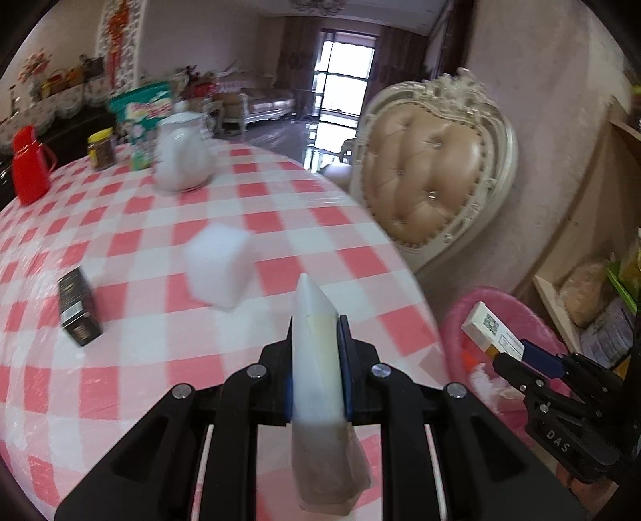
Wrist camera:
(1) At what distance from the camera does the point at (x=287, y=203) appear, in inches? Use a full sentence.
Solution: From where the picture was taken, the point at (x=287, y=203) is about 16.5 in away.
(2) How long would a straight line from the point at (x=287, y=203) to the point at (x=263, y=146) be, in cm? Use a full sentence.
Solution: The point at (x=287, y=203) and the point at (x=263, y=146) sit about 319.9 cm from each other.
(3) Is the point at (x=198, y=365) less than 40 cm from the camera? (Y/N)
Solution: Y
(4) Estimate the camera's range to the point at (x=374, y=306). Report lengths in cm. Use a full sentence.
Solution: The point at (x=374, y=306) appears at a camera distance of 27.8 cm.
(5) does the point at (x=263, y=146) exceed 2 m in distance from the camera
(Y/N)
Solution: Y
